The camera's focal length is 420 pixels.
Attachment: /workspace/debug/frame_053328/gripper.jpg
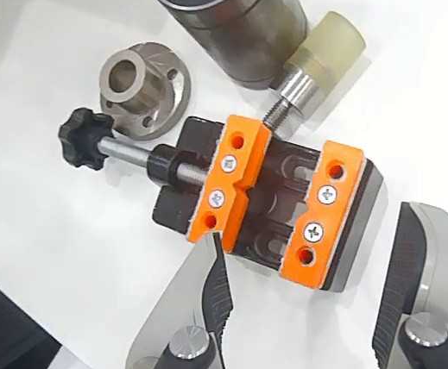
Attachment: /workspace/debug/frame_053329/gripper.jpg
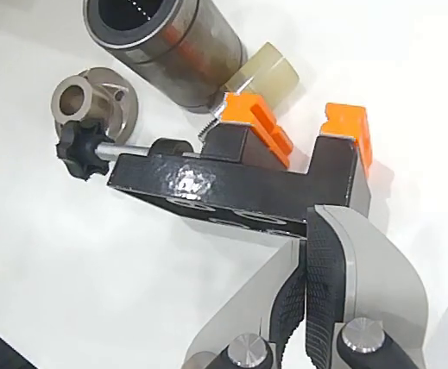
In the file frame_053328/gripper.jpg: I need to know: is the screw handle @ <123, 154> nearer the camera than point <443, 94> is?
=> No
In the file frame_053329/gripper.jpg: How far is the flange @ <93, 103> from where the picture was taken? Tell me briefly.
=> Around 25.3 cm.
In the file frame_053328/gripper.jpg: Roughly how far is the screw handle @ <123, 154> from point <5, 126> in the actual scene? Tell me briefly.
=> About 12.5 cm.
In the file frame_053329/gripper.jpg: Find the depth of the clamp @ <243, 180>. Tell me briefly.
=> Approximately 16.4 cm.
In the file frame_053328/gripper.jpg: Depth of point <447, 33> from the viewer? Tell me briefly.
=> I'd estimate 19.4 cm.
